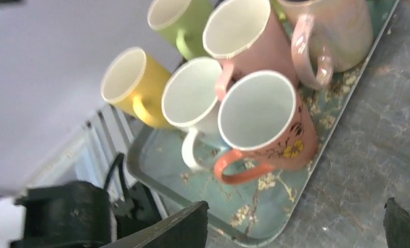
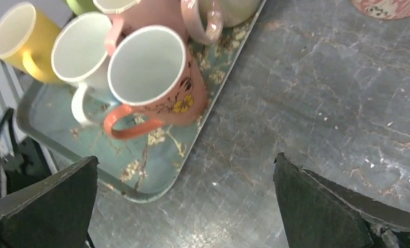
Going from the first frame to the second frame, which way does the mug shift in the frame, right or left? Left
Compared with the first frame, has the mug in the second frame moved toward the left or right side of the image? Left
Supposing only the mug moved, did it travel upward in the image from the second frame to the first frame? No
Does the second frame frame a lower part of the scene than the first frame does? Yes
